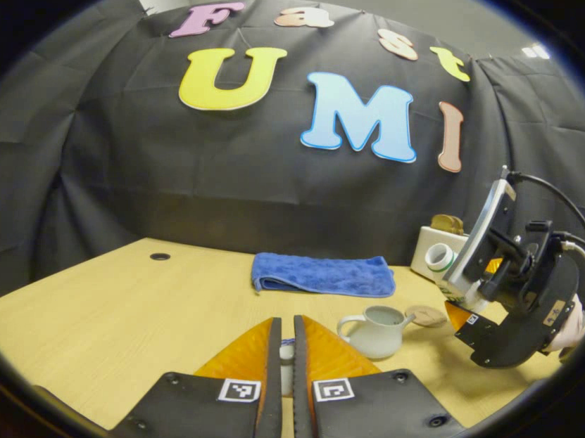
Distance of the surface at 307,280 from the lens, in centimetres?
50.5
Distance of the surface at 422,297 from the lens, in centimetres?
47.9
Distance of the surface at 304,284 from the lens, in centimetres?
49.6
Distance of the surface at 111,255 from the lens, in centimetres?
47.5
